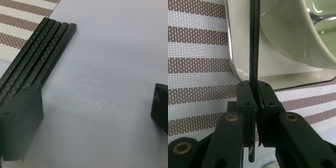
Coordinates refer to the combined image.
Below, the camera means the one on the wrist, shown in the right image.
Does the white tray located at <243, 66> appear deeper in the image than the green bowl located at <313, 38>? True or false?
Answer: true
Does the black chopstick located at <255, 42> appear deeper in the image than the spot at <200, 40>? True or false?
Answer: false
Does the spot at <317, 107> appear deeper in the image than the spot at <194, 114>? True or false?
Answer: true
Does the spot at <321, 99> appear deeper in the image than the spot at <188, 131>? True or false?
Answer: true
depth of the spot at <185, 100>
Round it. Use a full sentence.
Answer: The spot at <185, 100> sits 4in from the camera.
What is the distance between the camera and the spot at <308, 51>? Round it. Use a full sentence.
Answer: The camera is separated from the spot at <308, 51> by 4in.
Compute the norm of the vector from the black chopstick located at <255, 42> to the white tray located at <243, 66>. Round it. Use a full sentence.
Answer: The white tray located at <243, 66> lies at a distance from the black chopstick located at <255, 42> of about 2in.
